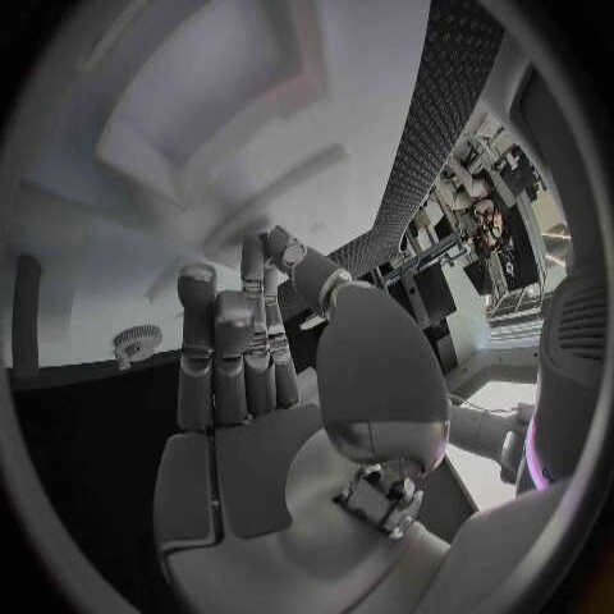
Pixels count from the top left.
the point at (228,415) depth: 7.9 centimetres
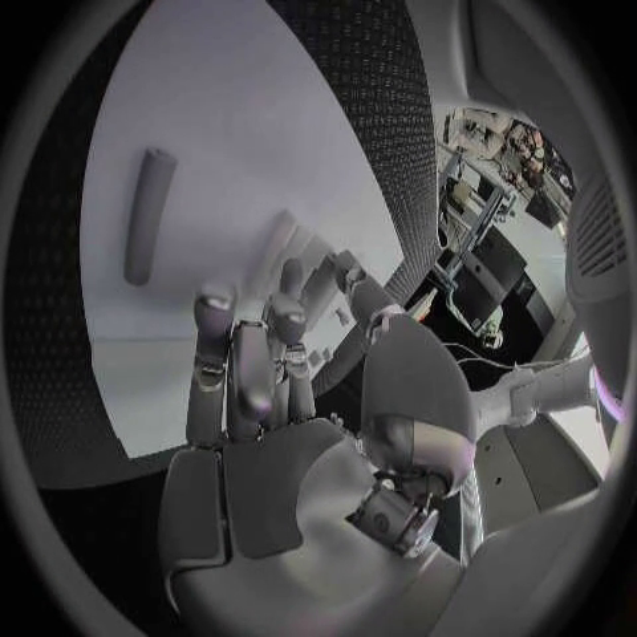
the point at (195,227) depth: 7.9 centimetres
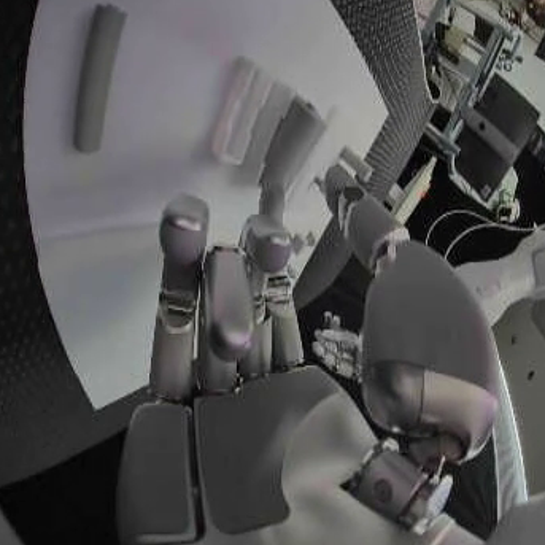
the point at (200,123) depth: 11.5 centimetres
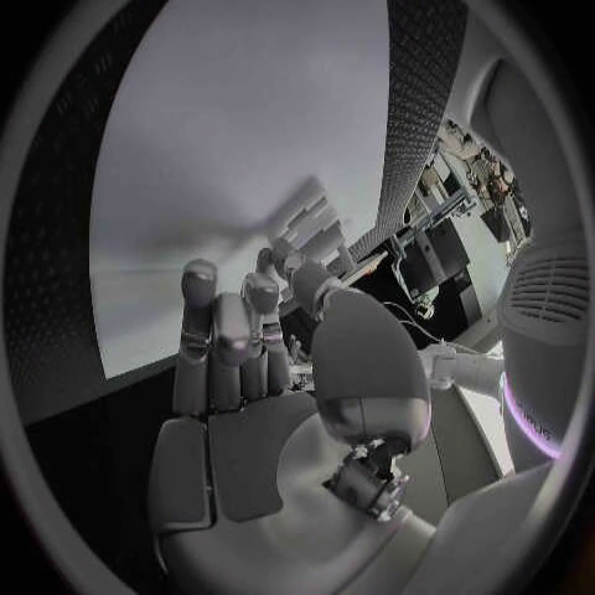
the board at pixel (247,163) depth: 7.1 centimetres
